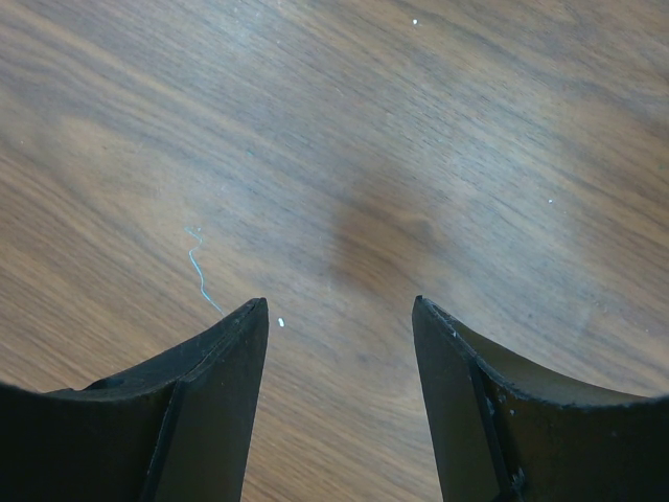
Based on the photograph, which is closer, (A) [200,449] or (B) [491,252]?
(A) [200,449]

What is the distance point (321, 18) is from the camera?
20.7cm

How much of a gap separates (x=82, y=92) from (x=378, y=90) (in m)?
0.17

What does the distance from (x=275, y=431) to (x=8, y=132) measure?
0.24 m

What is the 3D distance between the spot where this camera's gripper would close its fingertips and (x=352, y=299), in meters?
0.09

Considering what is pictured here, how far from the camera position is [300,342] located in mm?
244

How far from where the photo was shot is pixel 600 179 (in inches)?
8.04

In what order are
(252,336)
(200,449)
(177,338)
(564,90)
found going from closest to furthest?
(200,449) < (252,336) < (564,90) < (177,338)

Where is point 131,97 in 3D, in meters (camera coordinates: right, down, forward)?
(-0.119, -0.090, 0.228)

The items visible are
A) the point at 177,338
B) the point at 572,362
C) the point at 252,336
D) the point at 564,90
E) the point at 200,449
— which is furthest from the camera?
the point at 177,338

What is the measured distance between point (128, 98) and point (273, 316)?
148 mm

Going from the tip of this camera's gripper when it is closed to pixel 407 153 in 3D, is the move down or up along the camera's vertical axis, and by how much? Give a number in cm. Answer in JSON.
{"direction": "up", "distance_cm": 7.2}

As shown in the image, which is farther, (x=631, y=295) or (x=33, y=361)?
(x=33, y=361)

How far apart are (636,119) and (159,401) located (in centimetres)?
23.4

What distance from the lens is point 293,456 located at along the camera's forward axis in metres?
0.26

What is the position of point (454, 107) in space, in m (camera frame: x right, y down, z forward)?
(0.056, -0.076, 0.207)

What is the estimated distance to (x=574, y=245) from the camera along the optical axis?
0.21m

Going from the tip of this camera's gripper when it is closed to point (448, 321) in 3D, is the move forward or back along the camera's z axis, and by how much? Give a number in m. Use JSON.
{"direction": "back", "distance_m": 0.032}

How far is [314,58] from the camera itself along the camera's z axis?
21.1 cm

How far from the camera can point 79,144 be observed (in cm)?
23.8

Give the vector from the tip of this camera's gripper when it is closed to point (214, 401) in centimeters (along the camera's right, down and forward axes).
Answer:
(-2.6, 1.3, -6.0)

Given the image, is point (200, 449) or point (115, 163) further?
point (115, 163)

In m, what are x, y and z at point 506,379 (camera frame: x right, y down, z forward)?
(0.031, 0.023, 0.076)

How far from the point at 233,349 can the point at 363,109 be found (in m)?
0.15

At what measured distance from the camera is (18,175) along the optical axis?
0.813 feet

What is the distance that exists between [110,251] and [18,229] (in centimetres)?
6.4

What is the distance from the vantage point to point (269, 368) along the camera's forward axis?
9.86 inches
